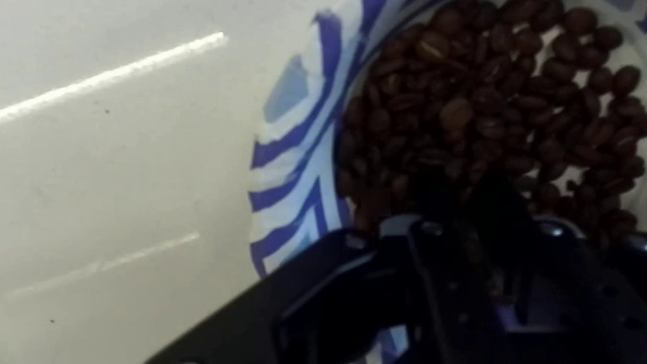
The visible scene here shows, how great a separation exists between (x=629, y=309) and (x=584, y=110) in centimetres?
8.2

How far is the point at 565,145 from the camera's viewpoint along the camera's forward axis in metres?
0.160

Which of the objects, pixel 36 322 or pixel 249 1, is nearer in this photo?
pixel 249 1

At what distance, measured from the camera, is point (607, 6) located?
0.135 metres

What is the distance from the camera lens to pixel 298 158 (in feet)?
0.422

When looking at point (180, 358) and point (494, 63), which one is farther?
point (494, 63)

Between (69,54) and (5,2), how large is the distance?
0.063 ft

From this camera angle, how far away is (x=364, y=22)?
112mm

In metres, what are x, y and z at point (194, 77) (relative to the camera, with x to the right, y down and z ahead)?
(-0.037, -0.030, 0.156)

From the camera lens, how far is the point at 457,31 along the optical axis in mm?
143

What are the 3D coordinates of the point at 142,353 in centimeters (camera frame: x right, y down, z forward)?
(-6.5, 6.2, 20.3)

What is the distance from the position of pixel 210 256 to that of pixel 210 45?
7.2 cm

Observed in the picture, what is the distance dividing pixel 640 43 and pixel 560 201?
0.176ft

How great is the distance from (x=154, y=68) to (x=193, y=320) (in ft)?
0.302

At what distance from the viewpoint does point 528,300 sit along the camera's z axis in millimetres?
129

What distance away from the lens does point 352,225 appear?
16.9cm

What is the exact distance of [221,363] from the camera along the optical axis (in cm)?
8.8

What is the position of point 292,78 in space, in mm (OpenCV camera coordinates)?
(-7, -23, 118)

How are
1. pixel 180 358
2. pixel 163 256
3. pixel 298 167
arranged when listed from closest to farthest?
pixel 180 358 → pixel 298 167 → pixel 163 256

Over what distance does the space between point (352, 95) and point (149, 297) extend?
10.3cm

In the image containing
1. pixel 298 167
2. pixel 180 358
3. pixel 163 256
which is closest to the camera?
pixel 180 358

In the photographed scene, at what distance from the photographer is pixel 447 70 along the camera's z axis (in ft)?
0.483

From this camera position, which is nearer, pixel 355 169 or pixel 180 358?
pixel 180 358
